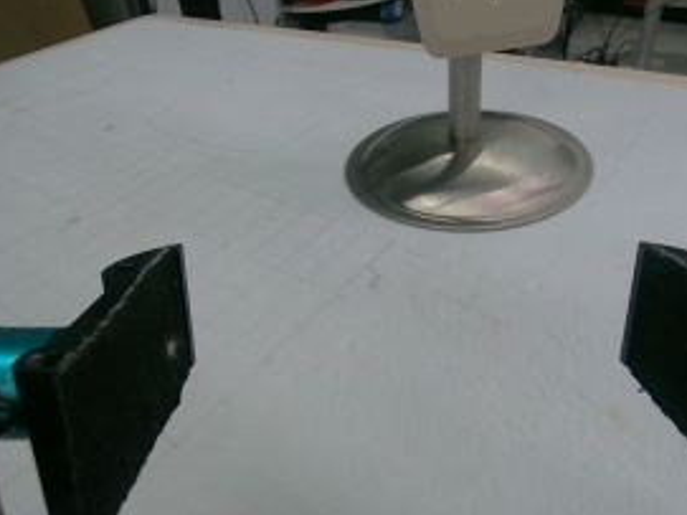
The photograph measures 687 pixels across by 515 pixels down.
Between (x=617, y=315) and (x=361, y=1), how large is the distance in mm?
2935

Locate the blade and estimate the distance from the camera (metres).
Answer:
(485,1), 0.276 metres

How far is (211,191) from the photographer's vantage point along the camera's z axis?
348 mm

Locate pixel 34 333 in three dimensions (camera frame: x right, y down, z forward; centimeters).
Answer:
(-4.3, 1.1, 7.7)

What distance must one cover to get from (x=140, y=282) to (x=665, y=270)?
83 millimetres

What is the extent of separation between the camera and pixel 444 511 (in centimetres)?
17.2

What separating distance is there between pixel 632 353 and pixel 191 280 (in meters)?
0.221

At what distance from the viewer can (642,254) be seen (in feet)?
0.311

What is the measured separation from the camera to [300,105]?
1.462ft

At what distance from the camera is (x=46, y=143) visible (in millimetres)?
443

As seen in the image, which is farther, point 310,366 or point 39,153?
point 39,153

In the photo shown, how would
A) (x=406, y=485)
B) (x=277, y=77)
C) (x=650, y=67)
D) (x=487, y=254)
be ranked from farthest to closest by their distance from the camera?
1. (x=650, y=67)
2. (x=277, y=77)
3. (x=487, y=254)
4. (x=406, y=485)

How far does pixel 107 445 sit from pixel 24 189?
37.3 centimetres

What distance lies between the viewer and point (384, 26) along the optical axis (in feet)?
9.298

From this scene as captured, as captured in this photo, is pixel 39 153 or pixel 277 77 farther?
pixel 277 77

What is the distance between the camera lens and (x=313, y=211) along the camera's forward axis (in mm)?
317

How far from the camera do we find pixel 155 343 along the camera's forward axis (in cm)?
8.7

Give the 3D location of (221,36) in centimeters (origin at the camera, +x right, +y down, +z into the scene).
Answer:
(-14.2, -25.8, 64.3)
